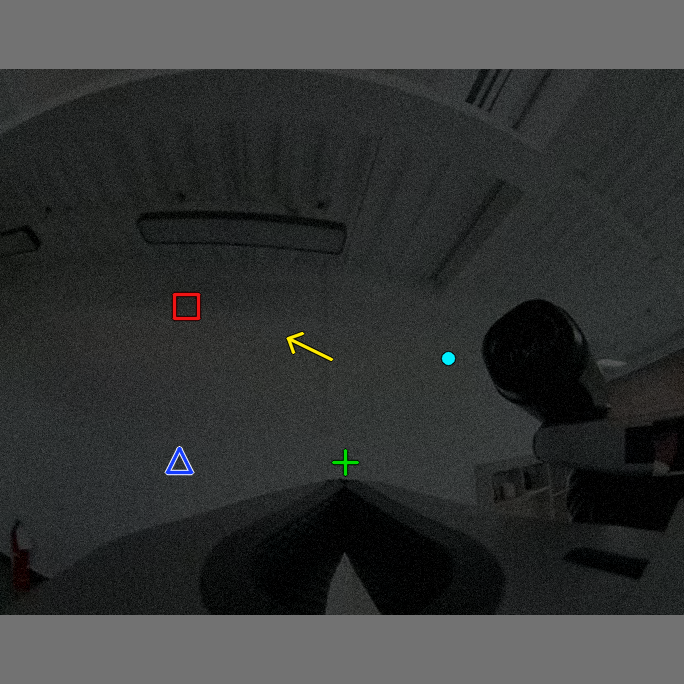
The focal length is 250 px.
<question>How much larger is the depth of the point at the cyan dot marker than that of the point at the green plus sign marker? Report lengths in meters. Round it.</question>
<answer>Approx. 0.4 metres.</answer>
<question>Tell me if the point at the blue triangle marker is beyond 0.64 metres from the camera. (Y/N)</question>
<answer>Y.</answer>
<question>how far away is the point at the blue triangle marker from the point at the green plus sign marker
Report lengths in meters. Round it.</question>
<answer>Approx. 1.0 metres.</answer>
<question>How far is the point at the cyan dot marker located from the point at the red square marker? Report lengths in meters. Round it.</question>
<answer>Approx. 1.9 metres.</answer>
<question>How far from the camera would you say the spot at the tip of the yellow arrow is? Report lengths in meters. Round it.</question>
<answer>Approx. 1.6 metres.</answer>
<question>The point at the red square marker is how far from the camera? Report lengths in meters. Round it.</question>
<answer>Approx. 1.6 metres.</answer>
